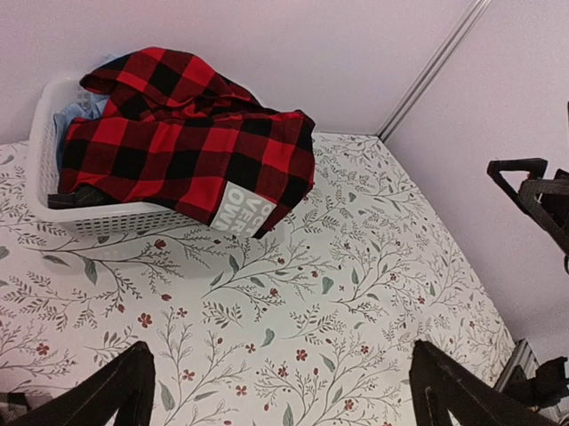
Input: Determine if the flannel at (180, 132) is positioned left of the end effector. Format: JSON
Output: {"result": true}
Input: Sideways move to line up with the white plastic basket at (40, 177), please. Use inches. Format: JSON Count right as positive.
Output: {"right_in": -10}
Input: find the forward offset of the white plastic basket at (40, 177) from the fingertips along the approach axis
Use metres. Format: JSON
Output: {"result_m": 0.17}
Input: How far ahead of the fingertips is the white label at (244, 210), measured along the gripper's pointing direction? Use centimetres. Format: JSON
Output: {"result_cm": 22}
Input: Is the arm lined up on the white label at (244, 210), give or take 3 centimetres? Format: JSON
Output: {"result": false}
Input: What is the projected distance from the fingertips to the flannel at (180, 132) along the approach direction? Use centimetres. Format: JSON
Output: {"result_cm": 28}
